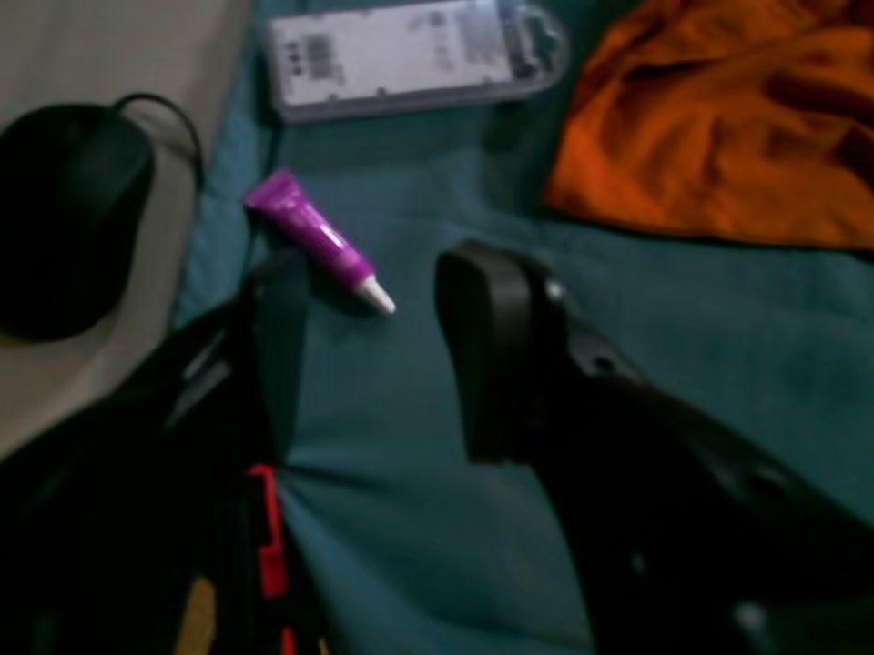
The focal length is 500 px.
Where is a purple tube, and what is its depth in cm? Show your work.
Location: (320, 240)
Endpoints: (261, 184), (381, 285)
Apparent size = sqrt((381 - 261)^2 + (285 - 184)^2) = 157 px
True size: about 7.1 cm
Distance from the camera = focal length * true size / apparent size = 500 * 7.1 / 157 = 22.6 cm
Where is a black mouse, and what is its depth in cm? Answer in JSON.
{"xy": [53, 218], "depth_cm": 19.1}
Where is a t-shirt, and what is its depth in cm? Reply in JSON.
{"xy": [771, 128], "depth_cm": 24.8}
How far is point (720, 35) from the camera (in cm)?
25.1
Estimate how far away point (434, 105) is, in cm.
23.7
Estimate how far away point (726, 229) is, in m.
0.238
